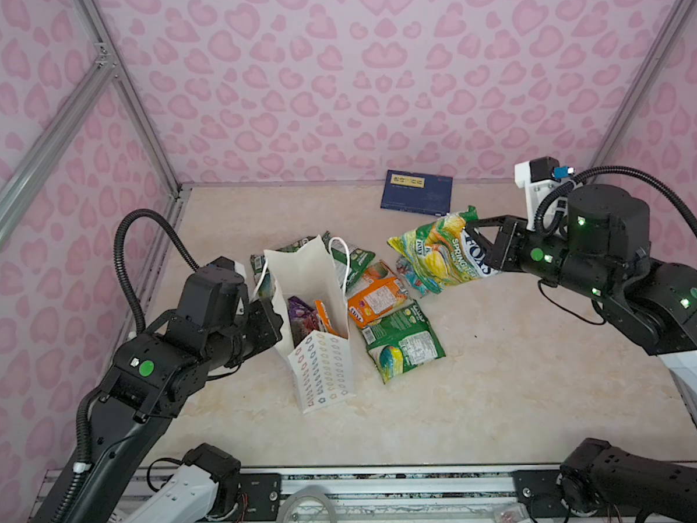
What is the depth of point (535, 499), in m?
0.740
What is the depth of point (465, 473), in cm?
77.6
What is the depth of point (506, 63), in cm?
100.3
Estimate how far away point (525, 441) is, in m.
0.812
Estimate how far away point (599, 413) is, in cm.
84.1
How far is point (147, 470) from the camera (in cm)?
72.9
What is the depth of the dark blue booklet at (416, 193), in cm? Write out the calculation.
Actual size ≈ 19.0 cm
Edges: (381, 188), (451, 198)
Apparent size = sqrt((451 - 381)^2 + (198 - 188)^2) = 71 px
Focal length ≈ 440 px
Distance = focal length * actual size / apparent size = 440 * 19.0 / 71 = 117.7 cm
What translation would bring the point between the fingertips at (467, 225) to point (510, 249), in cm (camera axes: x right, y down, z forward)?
2.7, 2.8, -10.2
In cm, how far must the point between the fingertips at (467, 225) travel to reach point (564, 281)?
16.4
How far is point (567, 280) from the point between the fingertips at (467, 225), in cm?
16.8
